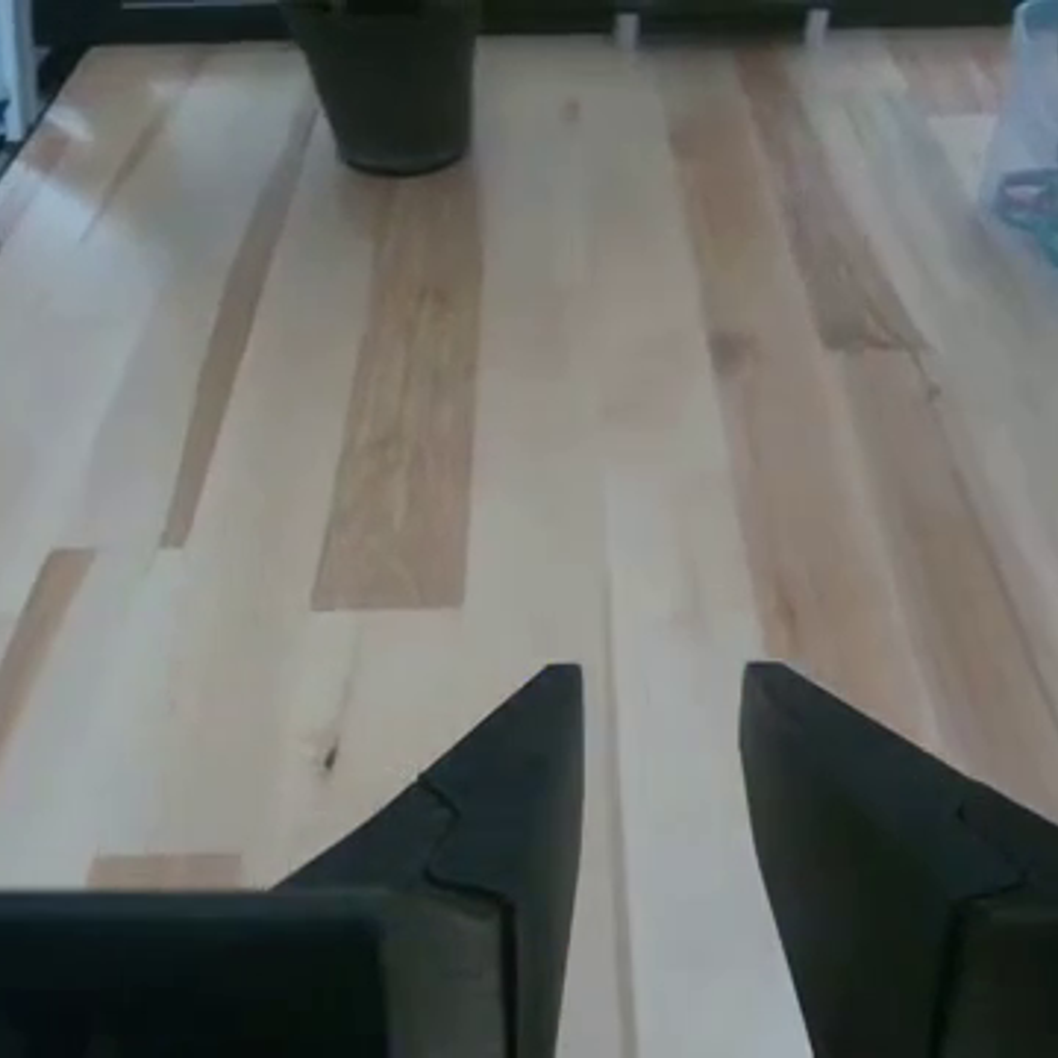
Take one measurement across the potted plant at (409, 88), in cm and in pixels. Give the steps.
Actual size: about 6.6 cm
Opposite edges: (318, 88), (471, 88)
Apparent size = 471 - 318 = 153 px
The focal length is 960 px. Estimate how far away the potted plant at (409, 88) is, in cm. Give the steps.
Distance = focal length * actual size / apparent size = 960 * 6.6 / 153 = 41.4 cm
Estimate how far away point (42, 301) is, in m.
0.384
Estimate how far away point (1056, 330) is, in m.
0.370
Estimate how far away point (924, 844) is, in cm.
6.5
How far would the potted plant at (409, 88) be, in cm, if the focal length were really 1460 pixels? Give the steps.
Distance = focal length * actual size / apparent size = 1460 * 6.6 / 153 = 63.0 cm
